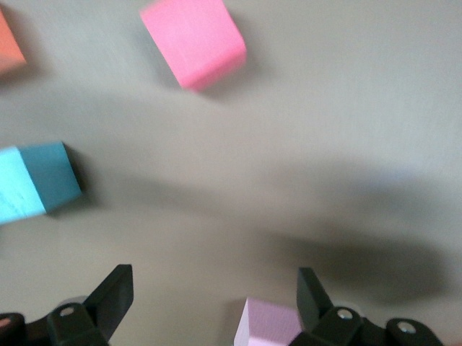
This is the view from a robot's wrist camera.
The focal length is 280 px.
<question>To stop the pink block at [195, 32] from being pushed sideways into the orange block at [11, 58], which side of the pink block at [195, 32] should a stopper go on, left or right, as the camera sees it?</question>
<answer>left</answer>
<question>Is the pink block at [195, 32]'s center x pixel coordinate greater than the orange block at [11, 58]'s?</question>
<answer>yes</answer>
